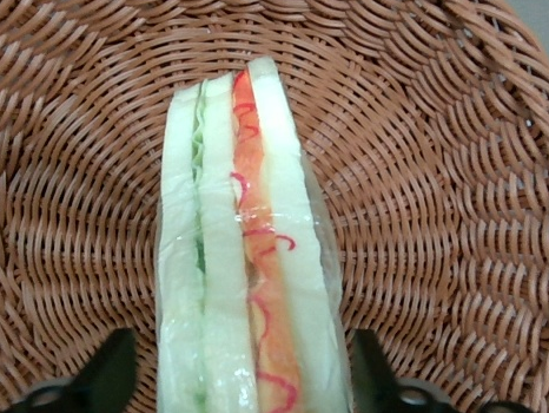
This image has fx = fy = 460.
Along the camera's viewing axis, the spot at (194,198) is 14.8 centimeters out.
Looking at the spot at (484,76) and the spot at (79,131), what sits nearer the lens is the spot at (484,76).
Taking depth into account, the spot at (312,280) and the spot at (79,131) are 14.1 centimeters apart.
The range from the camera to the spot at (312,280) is 13.0 centimeters.
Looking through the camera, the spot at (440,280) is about 22.0 centimeters away.
